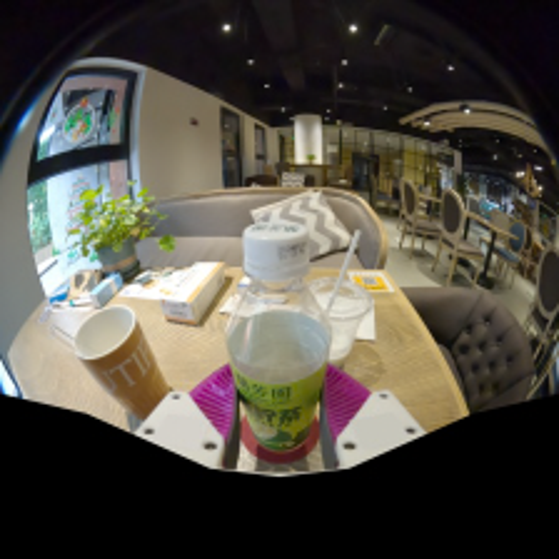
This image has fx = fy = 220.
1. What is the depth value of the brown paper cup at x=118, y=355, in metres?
0.143 m
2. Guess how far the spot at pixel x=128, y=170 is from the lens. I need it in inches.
55.8 in
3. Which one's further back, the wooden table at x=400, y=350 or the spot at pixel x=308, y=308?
the wooden table at x=400, y=350
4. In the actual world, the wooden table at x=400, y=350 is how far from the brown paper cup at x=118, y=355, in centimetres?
37.2 cm
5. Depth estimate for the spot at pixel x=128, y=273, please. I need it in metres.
0.524 m
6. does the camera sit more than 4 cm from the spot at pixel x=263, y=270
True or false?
true
